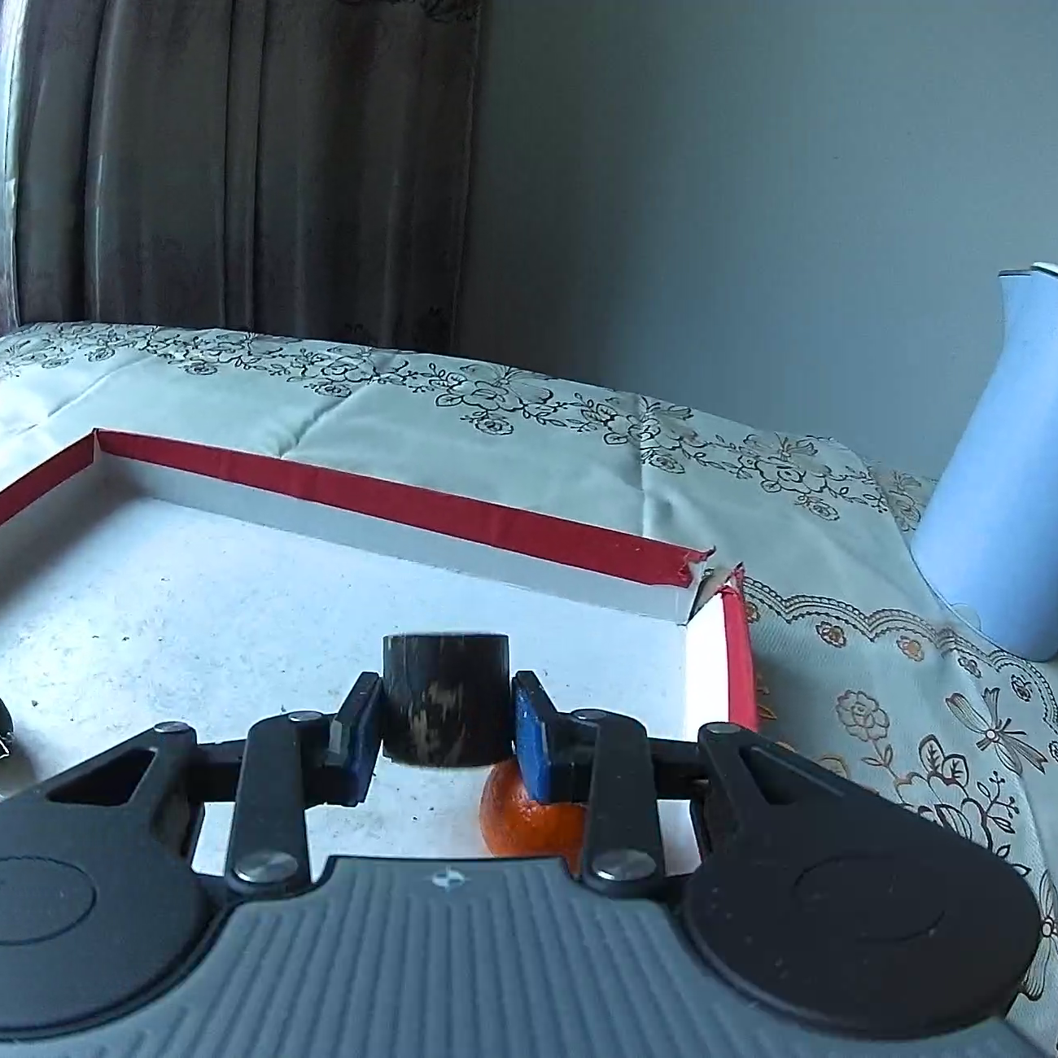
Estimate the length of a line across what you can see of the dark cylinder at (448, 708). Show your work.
Real span ≈ 2.8 cm
Edge pixels: (448, 633), (448, 767)
Span in pixels = 767 - 633 = 134 px
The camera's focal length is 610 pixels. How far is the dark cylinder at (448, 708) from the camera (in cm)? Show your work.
Distance = focal length × real span / span in pixels = 610 × 2.8 / 134 = 12.7 cm
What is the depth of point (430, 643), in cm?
12.1
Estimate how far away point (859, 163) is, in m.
0.631
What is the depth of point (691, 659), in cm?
22.8
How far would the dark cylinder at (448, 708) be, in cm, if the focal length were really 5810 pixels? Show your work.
Distance = focal length × real span / span in pixels = 5810 × 2.8 / 134 = 121.4 cm
